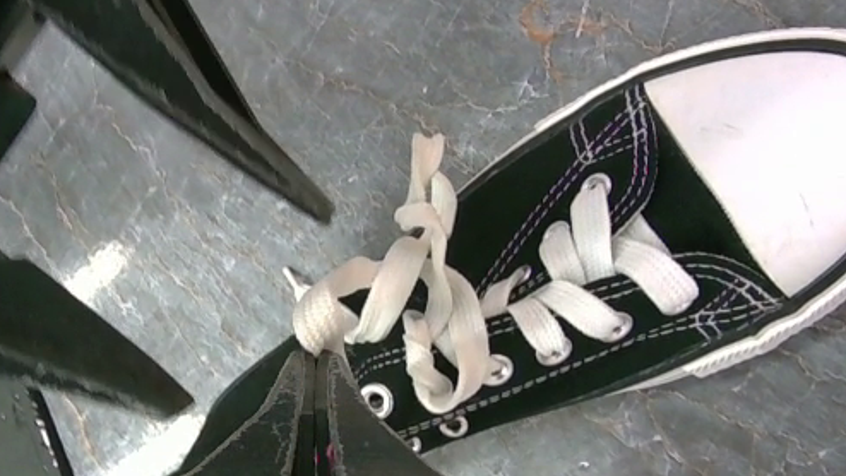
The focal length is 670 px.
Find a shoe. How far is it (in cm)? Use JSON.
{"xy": [682, 218], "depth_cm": 17.3}
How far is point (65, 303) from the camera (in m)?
0.17
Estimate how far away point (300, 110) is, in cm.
28.6
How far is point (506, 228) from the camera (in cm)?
20.9
